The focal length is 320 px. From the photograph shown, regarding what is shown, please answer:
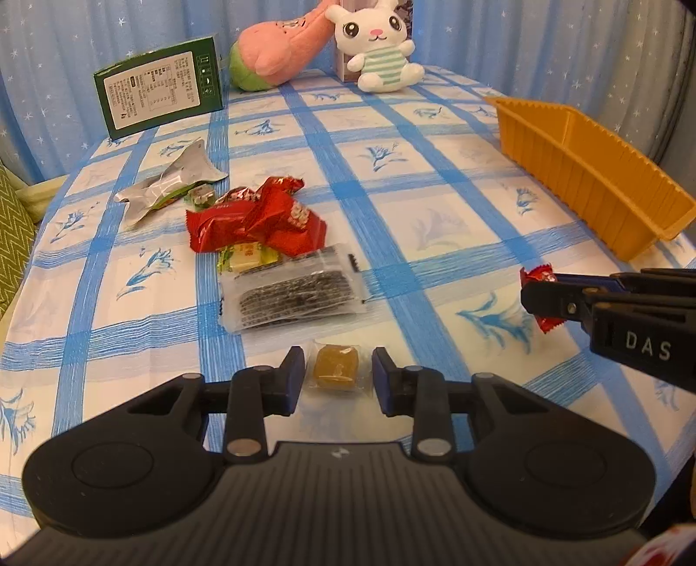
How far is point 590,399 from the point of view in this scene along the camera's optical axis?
0.149m

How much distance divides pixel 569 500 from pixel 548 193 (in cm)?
34.9

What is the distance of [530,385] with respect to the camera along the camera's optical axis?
16.0 centimetres

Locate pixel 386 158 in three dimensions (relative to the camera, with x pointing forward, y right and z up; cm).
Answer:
(32.6, 4.9, 12.3)

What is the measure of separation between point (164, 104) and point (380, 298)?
45.3 centimetres

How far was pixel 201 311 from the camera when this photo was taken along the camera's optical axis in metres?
0.196

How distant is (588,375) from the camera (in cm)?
16.0

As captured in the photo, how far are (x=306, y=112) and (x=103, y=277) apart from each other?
0.339 m

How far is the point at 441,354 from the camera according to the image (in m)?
0.178

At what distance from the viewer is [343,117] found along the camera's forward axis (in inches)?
15.68

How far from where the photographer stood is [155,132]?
15.88 inches

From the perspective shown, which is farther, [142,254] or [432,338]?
[142,254]

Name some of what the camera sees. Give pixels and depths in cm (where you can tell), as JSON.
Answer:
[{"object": "blue-checked tablecloth", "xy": [435, 209], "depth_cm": 26.9}, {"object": "clear seaweed packet", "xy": [296, 294]}]

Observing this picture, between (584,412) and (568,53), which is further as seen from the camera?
(568,53)

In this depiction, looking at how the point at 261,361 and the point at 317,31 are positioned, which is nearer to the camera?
the point at 261,361

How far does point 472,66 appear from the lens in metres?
0.695

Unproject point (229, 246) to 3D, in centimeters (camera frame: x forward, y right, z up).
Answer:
(22.2, -7.8, 2.1)

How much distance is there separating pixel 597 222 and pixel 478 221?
0.136 m
